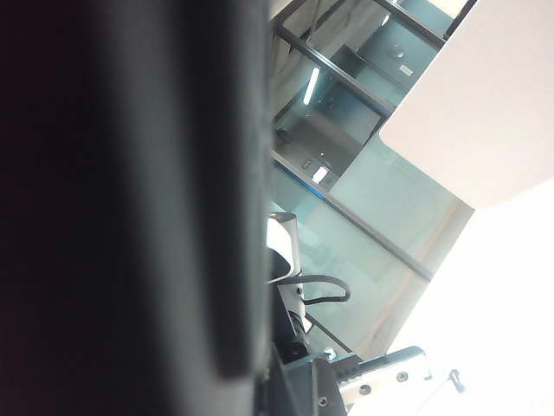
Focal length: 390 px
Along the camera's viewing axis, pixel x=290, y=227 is 11 in out.
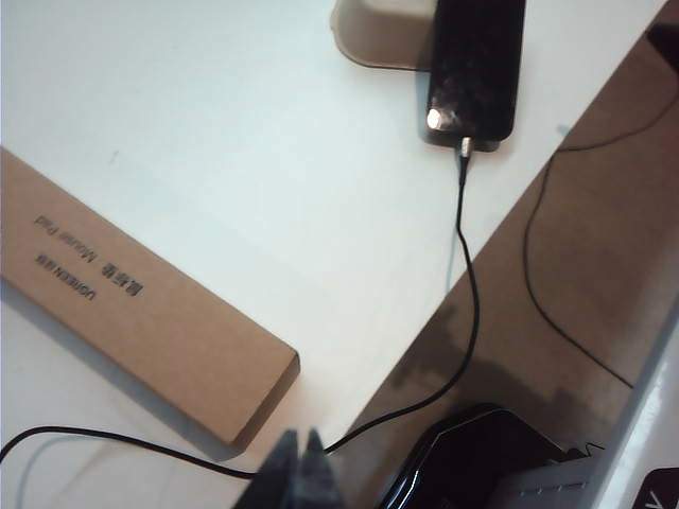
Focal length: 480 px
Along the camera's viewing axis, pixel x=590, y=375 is 45 in out.
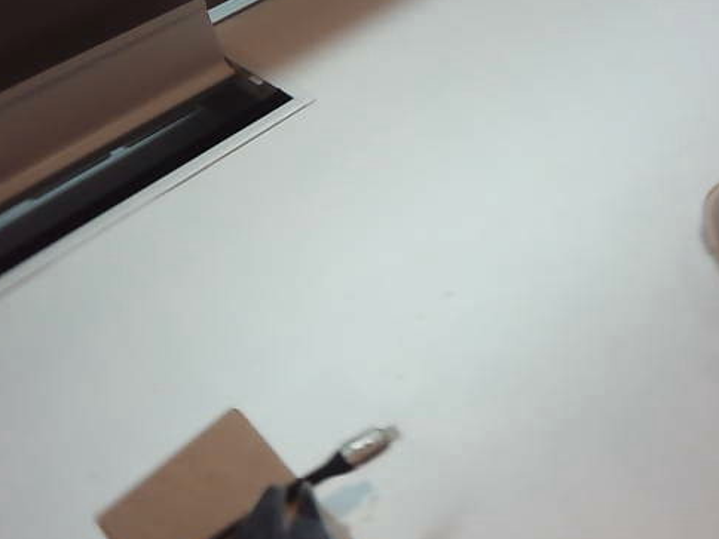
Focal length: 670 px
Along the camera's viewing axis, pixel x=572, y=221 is 17 in out.
